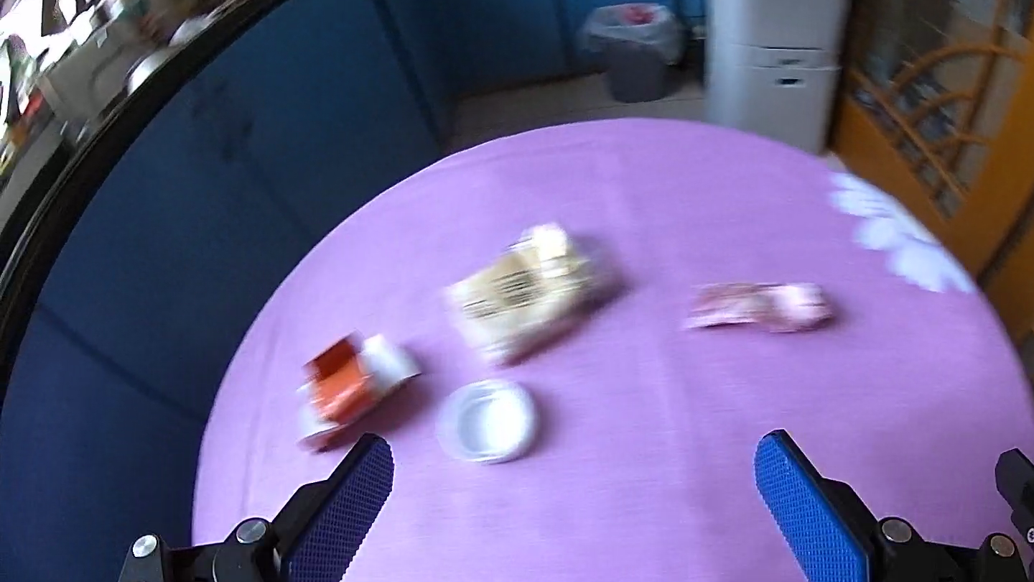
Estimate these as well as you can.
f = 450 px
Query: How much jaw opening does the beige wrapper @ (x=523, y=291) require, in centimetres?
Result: 8.0 centimetres
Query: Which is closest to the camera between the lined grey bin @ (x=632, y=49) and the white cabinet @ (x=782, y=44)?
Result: The white cabinet
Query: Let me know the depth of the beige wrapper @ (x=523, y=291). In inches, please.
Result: 9.3 inches
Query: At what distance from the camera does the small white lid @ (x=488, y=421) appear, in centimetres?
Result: 21.2 centimetres
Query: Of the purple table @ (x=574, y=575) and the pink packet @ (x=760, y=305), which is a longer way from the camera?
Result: The pink packet
